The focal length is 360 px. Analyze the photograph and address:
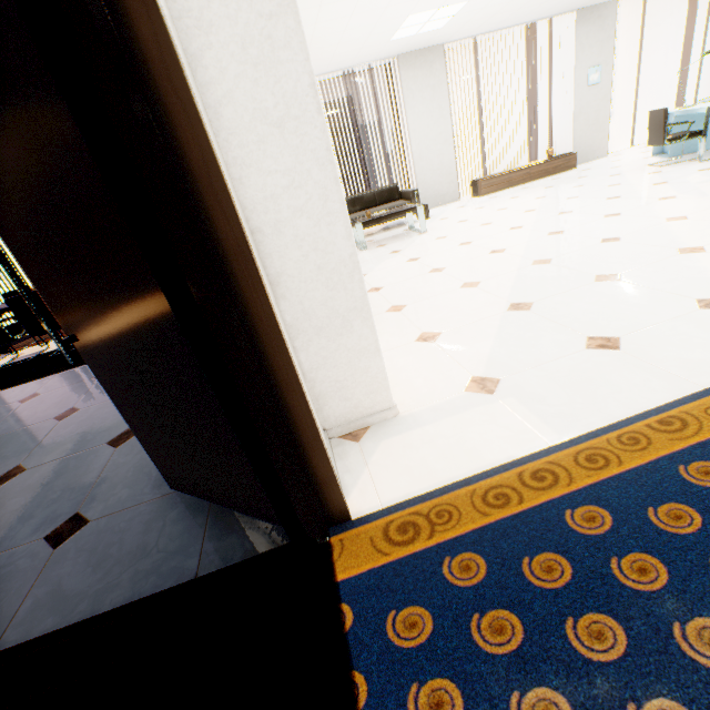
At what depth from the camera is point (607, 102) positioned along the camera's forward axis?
834 centimetres

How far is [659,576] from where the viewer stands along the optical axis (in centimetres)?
98

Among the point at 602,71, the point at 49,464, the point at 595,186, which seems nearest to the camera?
the point at 49,464

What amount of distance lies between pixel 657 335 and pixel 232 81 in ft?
7.76

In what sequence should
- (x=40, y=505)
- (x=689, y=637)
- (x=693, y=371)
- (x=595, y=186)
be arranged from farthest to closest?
(x=595, y=186) → (x=40, y=505) → (x=693, y=371) → (x=689, y=637)

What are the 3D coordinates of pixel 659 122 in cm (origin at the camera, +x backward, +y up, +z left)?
(-585, 383, -502)

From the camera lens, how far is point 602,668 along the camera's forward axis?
2.80ft

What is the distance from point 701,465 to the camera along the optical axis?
124 centimetres

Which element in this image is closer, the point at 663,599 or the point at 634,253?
the point at 663,599

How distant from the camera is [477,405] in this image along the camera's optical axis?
182 cm

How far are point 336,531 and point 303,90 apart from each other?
5.32ft

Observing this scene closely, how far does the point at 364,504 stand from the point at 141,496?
1217 mm

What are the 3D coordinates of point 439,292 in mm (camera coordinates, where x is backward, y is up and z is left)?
(-3387, 598, -810)

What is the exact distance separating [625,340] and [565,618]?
5.32ft

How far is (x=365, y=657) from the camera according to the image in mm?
988

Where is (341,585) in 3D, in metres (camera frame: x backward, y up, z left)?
(-1.18, -0.76, 0.05)

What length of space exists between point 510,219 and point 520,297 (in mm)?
3201

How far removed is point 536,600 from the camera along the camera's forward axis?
1006 mm

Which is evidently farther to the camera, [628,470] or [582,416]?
[582,416]

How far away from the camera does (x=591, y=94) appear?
820 cm

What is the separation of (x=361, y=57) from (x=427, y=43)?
144 cm

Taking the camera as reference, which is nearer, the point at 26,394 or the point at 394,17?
the point at 26,394

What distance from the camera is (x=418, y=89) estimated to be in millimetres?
7410
